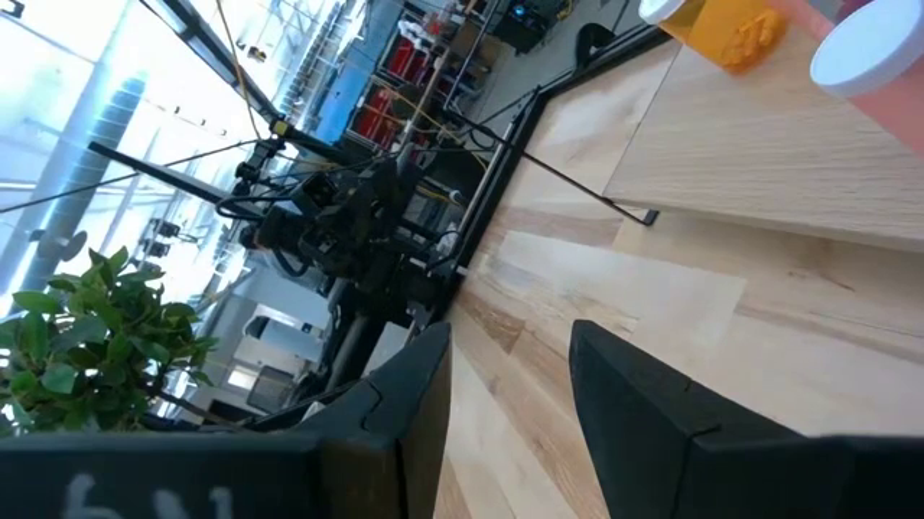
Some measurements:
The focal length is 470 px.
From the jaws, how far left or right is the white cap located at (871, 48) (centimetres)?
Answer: Right by 9.4 centimetres
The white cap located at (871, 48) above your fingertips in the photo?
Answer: Yes
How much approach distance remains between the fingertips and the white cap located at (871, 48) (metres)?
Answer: 0.037 metres
